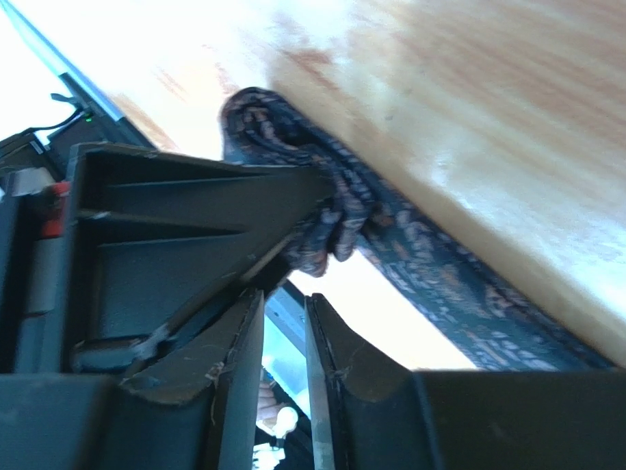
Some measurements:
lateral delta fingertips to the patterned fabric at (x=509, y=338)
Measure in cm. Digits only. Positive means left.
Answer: -6.8
